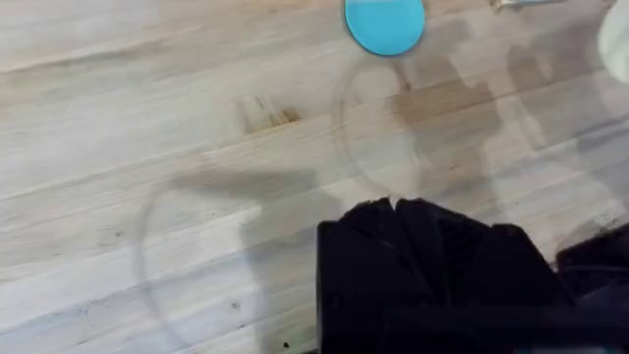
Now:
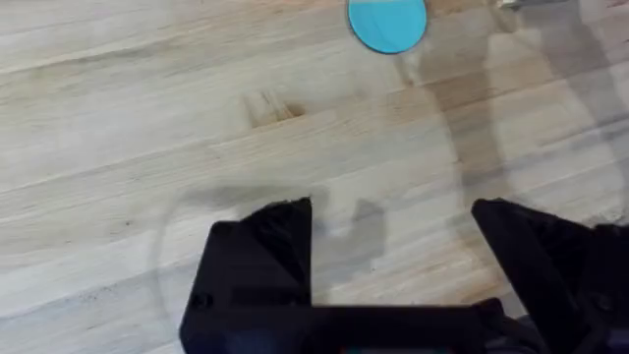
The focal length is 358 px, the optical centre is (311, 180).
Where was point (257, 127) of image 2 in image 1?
[251, 133]
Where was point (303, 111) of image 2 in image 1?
[298, 116]
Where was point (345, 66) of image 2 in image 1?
[342, 69]
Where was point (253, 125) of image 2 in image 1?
[247, 131]
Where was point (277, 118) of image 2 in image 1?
[272, 123]
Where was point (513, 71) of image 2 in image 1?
[511, 74]
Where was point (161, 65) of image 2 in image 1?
[150, 68]
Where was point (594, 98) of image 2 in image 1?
[589, 102]
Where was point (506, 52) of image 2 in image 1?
[504, 54]
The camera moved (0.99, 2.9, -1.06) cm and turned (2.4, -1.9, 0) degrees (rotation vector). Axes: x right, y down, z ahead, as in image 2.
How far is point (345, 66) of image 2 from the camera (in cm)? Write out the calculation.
Same point in image 1: (342, 69)
Lens distortion: small
With the camera's turn undone = (342, 69) rotated by (-2.4, 1.9, 0) degrees = (354, 85)
Parallax in y = 85 - 66 = 19 px
Pixels from centre = 85 - 180 = -95 px
Depth = (focal length * move down - pixels from centre * move ahead) / parallax = (358 * 2.9 - (-95) * (-1.06)) / 19 = (1038.2 - 100.7) / 19 = 937.5 / 19 = 49.3 cm
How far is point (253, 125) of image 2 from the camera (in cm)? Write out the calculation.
Same point in image 1: (247, 131)
Lens distortion: small
With the camera's turn undone = (247, 131) rotated by (-2.4, 1.9, 0) degrees = (259, 146)
Parallax in y = 146 - 125 = 21 px
Pixels from centre = 146 - 180 = -34 px
Depth = (focal length * move down - pixels from centre * move ahead) / parallax = (358 * 2.9 - (-34) * (-1.06)) / 21 = (1038.2 - 36.04) / 21 = 1002.16 / 21 = 47.7 cm
